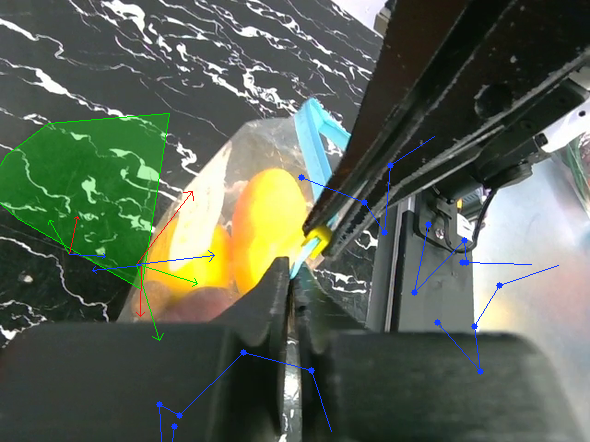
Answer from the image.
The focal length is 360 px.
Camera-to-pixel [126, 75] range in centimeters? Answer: 34.2 centimeters
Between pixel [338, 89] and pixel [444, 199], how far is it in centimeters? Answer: 20.9 centimeters
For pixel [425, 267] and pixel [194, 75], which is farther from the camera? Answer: pixel [425, 267]
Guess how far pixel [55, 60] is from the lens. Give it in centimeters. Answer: 31.4 centimeters
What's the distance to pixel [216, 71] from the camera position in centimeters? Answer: 39.7 centimeters
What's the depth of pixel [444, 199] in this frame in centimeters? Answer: 49.2 centimeters
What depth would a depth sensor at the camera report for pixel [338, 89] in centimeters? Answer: 49.0 centimeters
